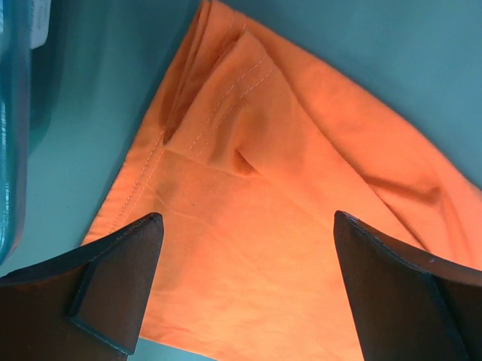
how far forward must the claw go to be level with the cloth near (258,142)
(a) 2.9 in
(b) 5.0 in
(c) 1.7 in
c
